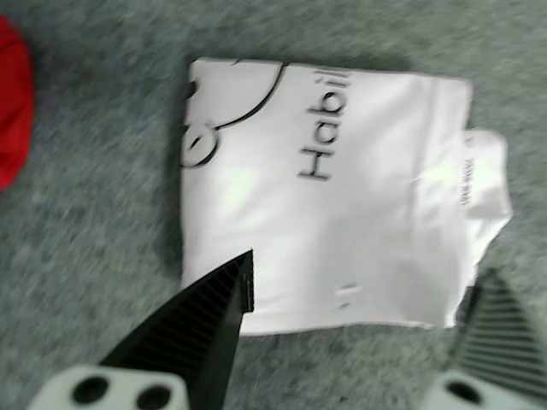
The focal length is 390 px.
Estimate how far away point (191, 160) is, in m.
0.202
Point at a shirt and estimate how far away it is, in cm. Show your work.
Pixel: (342, 188)
Endpoints: (181, 196), (509, 201)
Apparent span = sqrt((509 - 181)**2 + (201 - 196)**2) = 328 px
Real span ~ 18.0 cm
Depth = focal length * real span / apparent span = 390 * 18.0 / 328 = 21.4 cm
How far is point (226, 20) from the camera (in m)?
0.226
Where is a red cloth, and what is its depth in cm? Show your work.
Pixel: (13, 102)
Endpoints: (17, 30), (17, 174)
Apparent span = 174 - 30 = 144 px
Real span ~ 8.0 cm
Depth = focal length * real span / apparent span = 390 * 8.0 / 144 = 21.7 cm
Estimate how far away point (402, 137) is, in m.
0.207
